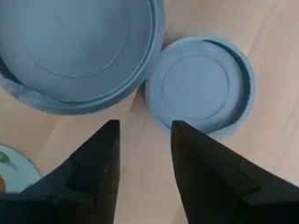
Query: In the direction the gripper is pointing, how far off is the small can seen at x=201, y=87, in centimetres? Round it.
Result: Close to 7 centimetres.
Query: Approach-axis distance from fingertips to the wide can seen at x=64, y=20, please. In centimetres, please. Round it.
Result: The wide can seen at x=64, y=20 is 1 centimetre ahead.
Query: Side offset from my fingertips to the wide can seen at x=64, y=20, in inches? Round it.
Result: Around 1 inch to the left.
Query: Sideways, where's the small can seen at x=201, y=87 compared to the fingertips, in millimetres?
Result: Approximately 40 millimetres to the right.
